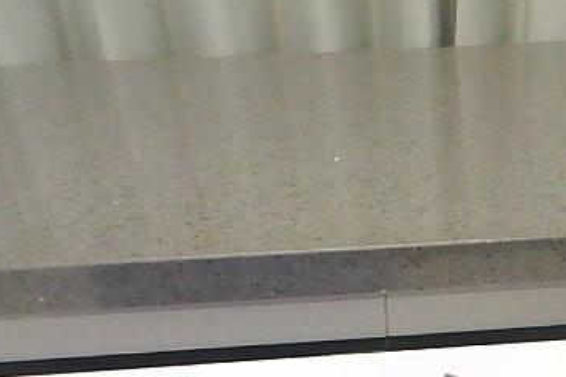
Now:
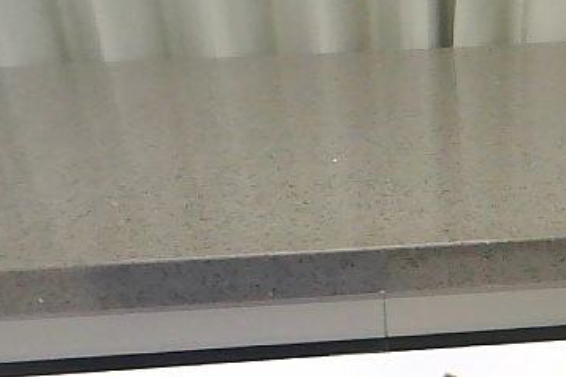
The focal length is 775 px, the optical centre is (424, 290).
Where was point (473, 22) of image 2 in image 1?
[474, 22]
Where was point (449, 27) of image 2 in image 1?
[450, 26]
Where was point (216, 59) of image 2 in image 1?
[217, 58]
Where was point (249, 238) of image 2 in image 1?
[250, 237]
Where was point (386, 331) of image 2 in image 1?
[386, 331]
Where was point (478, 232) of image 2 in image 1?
[479, 231]
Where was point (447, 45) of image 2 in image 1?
[449, 43]
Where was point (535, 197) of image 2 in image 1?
[536, 196]
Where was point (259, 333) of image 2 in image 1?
[260, 332]
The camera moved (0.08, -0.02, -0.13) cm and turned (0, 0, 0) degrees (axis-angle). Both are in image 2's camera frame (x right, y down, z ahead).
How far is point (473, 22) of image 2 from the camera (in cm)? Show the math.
Match in image 1: (474, 22)
Lens distortion: small
Corrected for the turn = (474, 22) rotated by (0, 0, 0) degrees = (474, 22)
Disparity in x = 474 - 473 = 1 px, too small to triangulate
Depth by eye ≈ 114.5 cm
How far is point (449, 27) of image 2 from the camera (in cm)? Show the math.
Match in image 1: (450, 26)
Lens distortion: small
Corrected for the turn = (450, 26) rotated by (0, 0, 0) degrees = (450, 26)
Disparity in x = 450 - 449 = 1 px, too small to triangulate
Depth by eye ≈ 115.0 cm
